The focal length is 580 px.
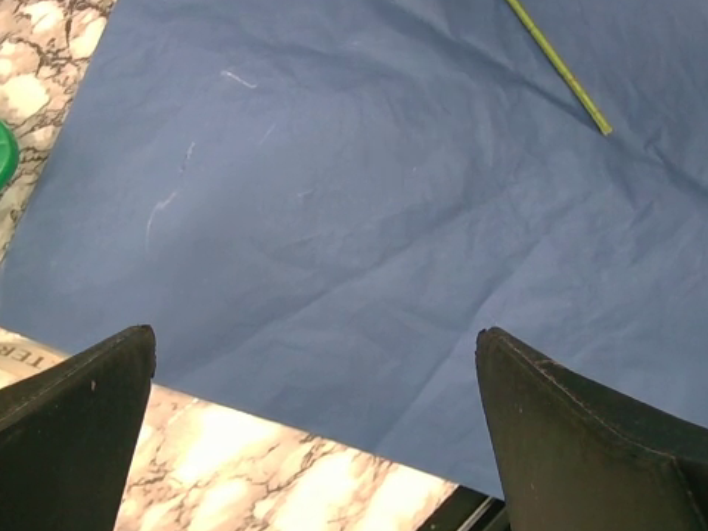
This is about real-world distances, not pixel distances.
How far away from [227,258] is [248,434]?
4.25 inches

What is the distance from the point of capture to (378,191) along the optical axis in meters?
0.366

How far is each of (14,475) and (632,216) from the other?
427mm

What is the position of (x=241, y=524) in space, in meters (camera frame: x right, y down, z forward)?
(-0.070, 0.159, 0.351)

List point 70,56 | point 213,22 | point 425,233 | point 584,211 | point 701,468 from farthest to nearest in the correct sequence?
point 584,211 → point 425,233 → point 213,22 → point 70,56 → point 701,468

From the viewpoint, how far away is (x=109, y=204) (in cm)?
32.1

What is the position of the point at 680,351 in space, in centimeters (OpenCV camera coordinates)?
(24.5, 6.5, 43.7)

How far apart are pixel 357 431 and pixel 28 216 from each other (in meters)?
0.232

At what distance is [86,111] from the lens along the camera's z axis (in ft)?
1.033

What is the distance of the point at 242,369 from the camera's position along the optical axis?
0.347 meters

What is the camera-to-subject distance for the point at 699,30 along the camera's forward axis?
0.433m

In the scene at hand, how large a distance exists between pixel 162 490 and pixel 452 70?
317 millimetres

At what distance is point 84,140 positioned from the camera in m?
0.315

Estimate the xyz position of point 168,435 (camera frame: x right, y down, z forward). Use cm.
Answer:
(-10.9, 10.0, 33.6)

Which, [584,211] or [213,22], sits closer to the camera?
[213,22]

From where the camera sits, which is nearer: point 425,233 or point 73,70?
point 73,70

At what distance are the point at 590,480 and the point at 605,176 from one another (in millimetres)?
372

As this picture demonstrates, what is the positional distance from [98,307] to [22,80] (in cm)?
13.0

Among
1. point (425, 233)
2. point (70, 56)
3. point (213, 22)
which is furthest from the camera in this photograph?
point (425, 233)

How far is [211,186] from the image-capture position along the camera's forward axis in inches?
13.24

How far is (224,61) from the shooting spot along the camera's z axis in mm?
335

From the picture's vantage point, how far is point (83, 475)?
4.26 inches

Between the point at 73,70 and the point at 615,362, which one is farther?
the point at 615,362
